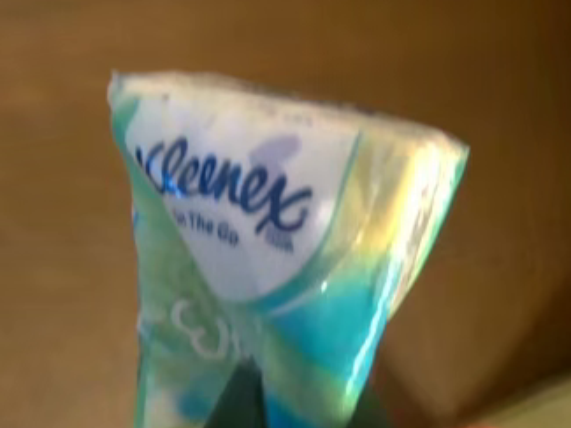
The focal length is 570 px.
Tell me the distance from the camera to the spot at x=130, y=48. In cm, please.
26.5 cm
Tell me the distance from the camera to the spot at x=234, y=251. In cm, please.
8.0 cm
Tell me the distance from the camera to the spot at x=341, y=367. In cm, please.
7.6 cm
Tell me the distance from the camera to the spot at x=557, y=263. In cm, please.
39.9 cm
